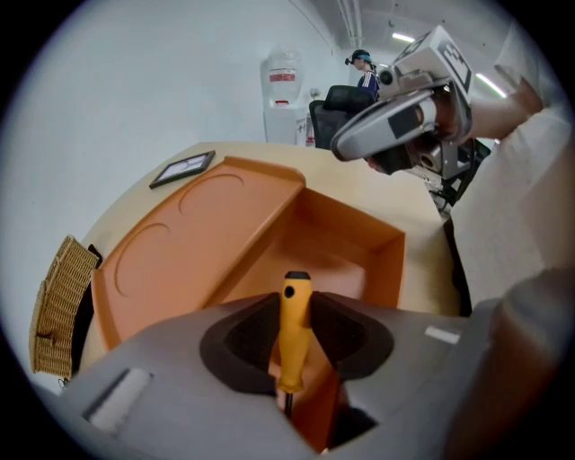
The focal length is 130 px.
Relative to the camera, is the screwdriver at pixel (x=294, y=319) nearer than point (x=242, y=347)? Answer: nope
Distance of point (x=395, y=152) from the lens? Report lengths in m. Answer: approximately 0.121 m
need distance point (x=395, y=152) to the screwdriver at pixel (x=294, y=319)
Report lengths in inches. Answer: approximately 7.9 in
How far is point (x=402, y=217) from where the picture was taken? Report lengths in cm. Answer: approximately 21.8 cm
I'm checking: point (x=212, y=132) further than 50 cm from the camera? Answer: yep
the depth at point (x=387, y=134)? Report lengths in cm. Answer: approximately 7.9 cm
